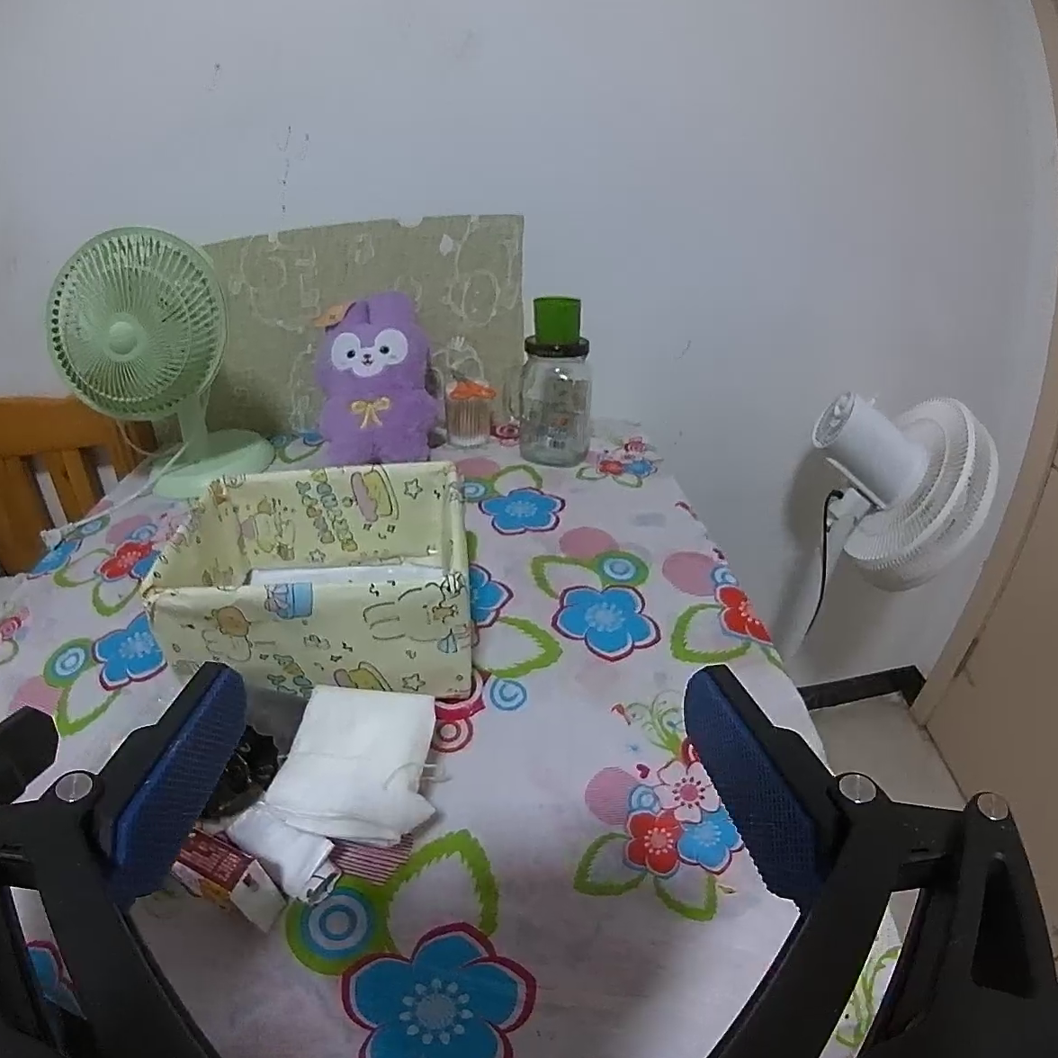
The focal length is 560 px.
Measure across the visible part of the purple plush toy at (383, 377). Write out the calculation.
Actual span: about 13.2 cm
Opposite edges: (319, 380), (429, 375)
Apparent span = sqrt((429 - 319)^2 + (380 - 375)^2) = 110 px
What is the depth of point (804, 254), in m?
0.61
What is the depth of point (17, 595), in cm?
43.8
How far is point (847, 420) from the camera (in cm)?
56.5
